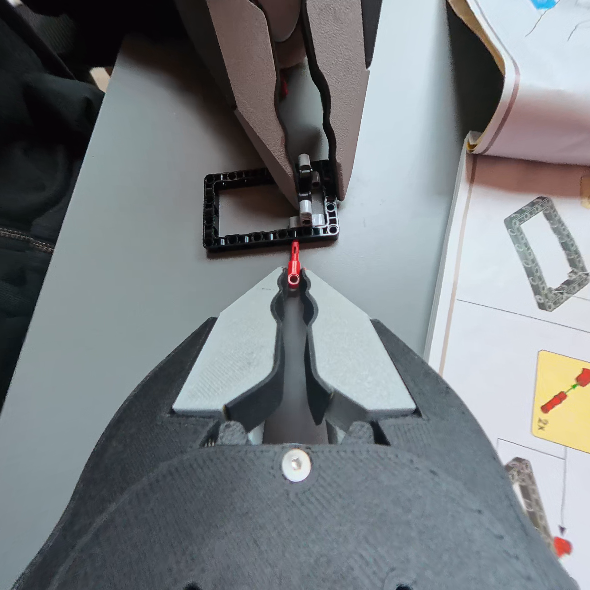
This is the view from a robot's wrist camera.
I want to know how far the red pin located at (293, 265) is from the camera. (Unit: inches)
5.8
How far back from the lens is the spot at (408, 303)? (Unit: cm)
14.6
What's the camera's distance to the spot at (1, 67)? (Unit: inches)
6.8
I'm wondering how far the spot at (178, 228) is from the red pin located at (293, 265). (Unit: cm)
9.0
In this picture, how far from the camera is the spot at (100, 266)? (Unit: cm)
17.2
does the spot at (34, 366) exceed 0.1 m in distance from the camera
Yes
